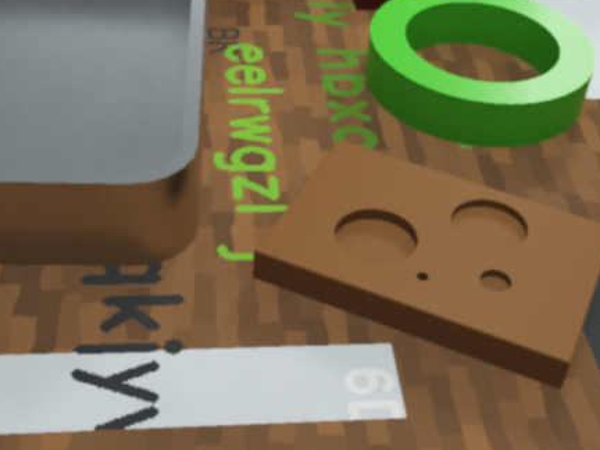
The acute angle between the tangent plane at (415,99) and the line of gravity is 0 degrees.
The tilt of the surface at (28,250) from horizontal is 90 degrees.
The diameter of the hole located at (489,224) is 3.1 centimetres.
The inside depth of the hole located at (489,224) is 0.4 centimetres.
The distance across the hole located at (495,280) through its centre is 1.2 centimetres.
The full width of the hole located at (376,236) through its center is 3.2 centimetres.
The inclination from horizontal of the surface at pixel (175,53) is 0 degrees.
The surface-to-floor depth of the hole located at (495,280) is 0.3 centimetres.
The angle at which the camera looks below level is 41 degrees.
